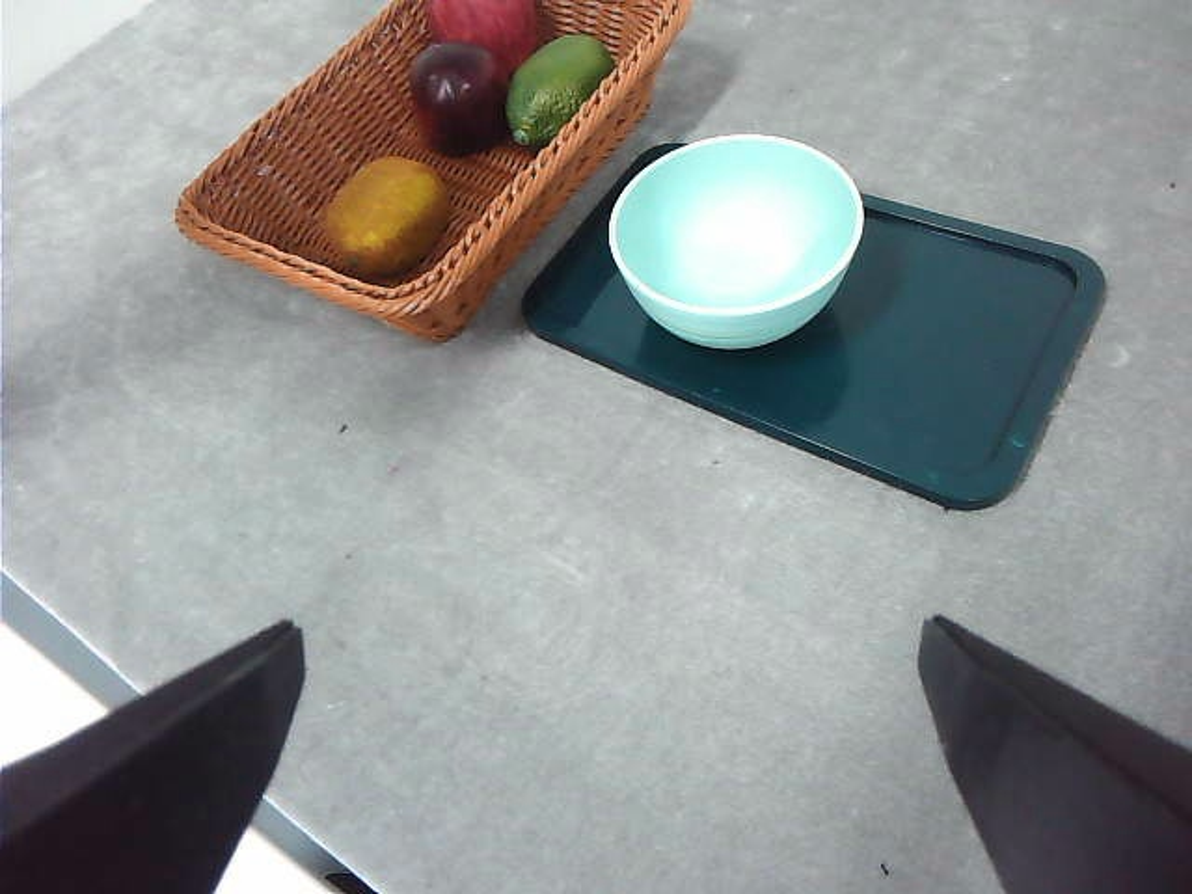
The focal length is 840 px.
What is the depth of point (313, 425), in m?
0.45
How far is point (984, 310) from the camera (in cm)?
41.7
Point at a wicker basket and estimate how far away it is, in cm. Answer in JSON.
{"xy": [298, 131], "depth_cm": 51.0}
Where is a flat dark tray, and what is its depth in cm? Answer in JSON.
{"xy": [971, 354], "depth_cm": 40.4}
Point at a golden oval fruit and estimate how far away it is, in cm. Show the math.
Position in the image: (386, 215)
Edge pixels: (349, 179), (425, 256)
Size in the image = √((425 − 349)² + (256 − 179)²) = 108 px
Actual size ≈ 5.8 cm
Distance from the camera = focal length × actual size / size in the image = 840 × 5.8 / 108 = 45.1 cm
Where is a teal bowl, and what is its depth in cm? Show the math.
Position in the image: (736, 237)
Edge pixels: (633, 298), (848, 175)
Size in the image = √((848 − 633)² + (298 − 175)²) = 248 px
Actual size ≈ 12.2 cm
Distance from the camera = focal length × actual size / size in the image = 840 × 12.2 / 248 = 41.3 cm
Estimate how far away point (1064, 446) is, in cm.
37.5
